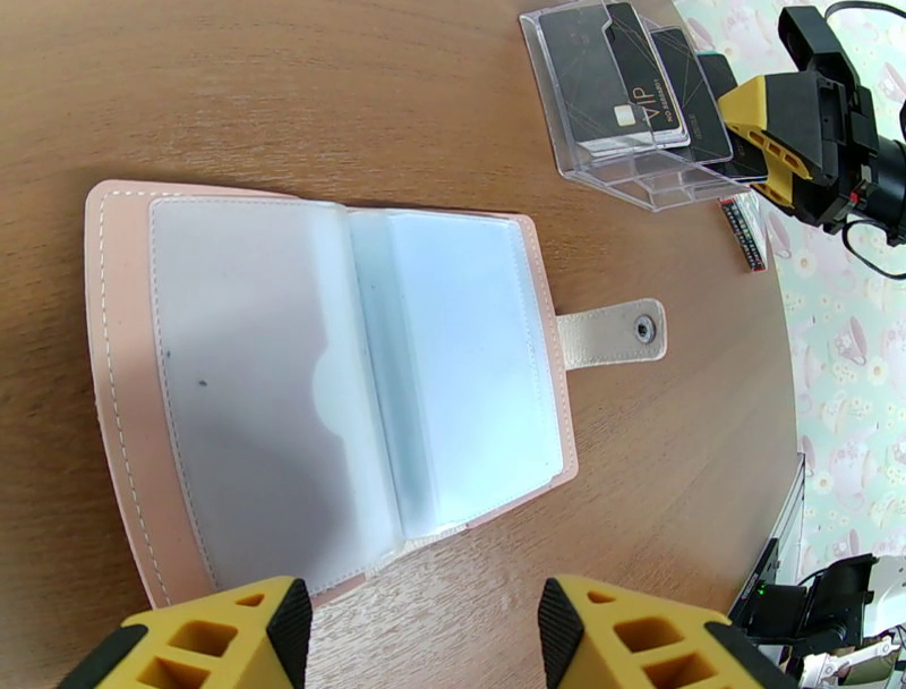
Looking at this shot, are the fingertips on the left side of the black VIP credit card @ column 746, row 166?
1) No
2) Yes
2) Yes
Quick check: is the gripper on the right side of the pink card holder @ column 332, row 383?
1) No
2) Yes
2) Yes
in the picture, is the black VIP credit card down or up relative to the pink card holder @ column 332, row 383?
1) down
2) up
2) up
